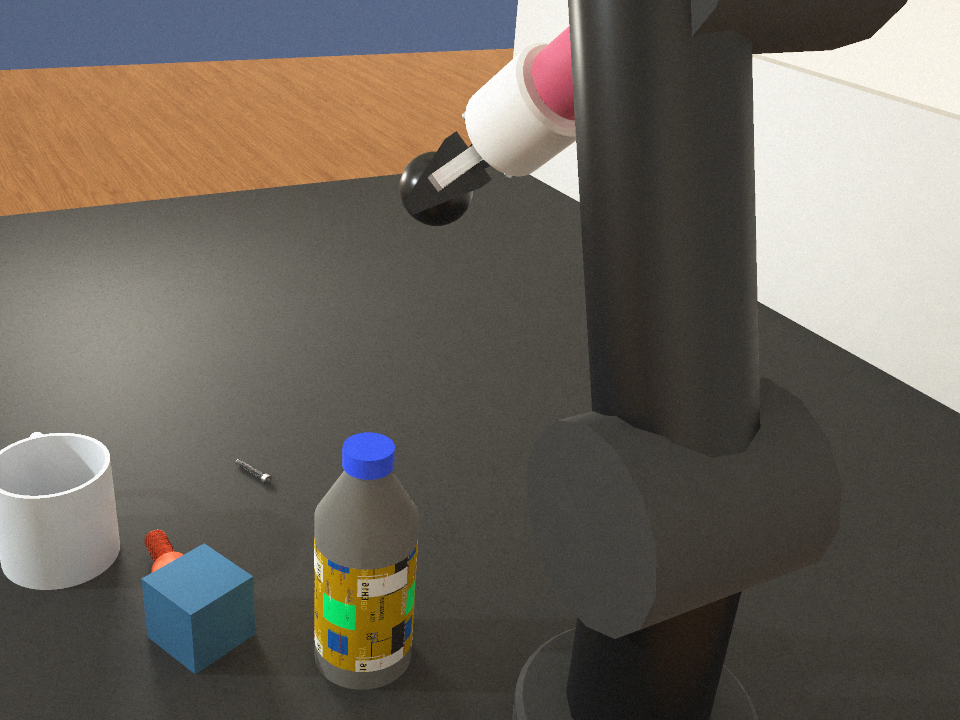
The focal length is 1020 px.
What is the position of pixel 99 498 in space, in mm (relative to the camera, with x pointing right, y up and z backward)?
(-258, -94, -689)

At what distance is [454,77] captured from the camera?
507.2 centimetres

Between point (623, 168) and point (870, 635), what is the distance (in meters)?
0.434

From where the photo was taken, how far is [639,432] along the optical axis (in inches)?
18.93

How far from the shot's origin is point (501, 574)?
74.3 centimetres

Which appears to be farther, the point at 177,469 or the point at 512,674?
the point at 177,469

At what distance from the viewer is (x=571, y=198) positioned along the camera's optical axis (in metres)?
1.507

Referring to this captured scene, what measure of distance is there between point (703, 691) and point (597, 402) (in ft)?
0.566

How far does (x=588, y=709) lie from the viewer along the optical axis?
1.854ft

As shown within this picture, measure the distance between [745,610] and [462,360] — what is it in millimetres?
409

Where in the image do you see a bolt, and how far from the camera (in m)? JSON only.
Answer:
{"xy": [254, 471], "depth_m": 0.824}

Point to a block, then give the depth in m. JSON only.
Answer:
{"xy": [199, 607], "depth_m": 0.620}

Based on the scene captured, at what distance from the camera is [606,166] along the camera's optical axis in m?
0.465

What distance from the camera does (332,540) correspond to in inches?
23.13

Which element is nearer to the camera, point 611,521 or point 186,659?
point 611,521

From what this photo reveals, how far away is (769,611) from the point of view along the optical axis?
72.9 cm

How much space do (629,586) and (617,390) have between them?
92mm

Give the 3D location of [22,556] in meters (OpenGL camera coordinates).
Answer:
(-0.306, -0.132, -0.681)
